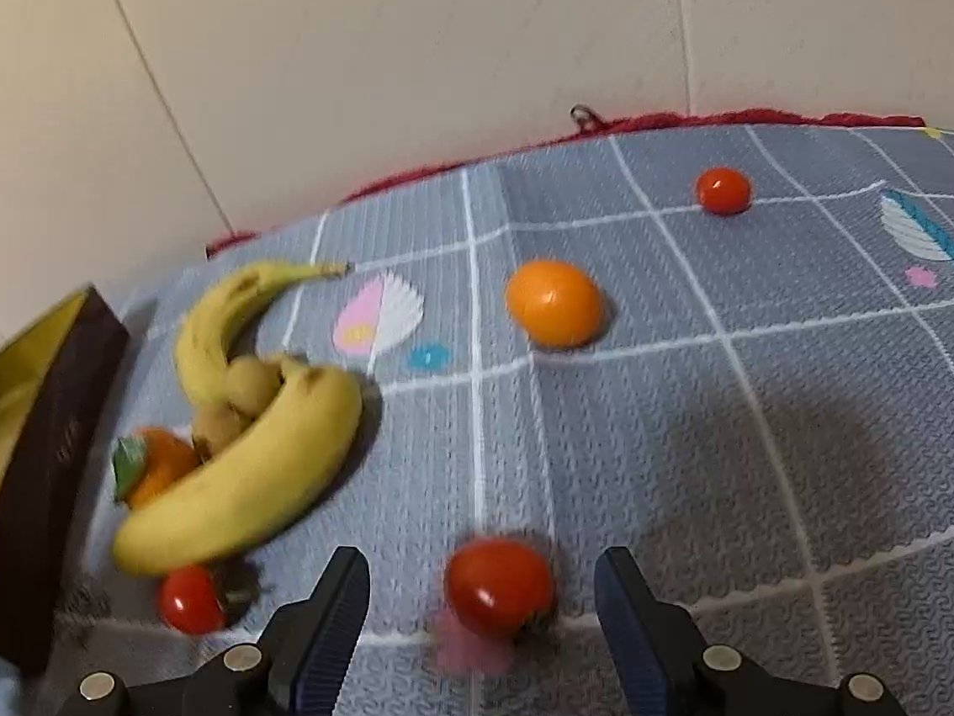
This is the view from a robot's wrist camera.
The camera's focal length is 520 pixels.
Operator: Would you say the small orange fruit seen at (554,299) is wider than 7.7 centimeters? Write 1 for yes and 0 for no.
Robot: 0
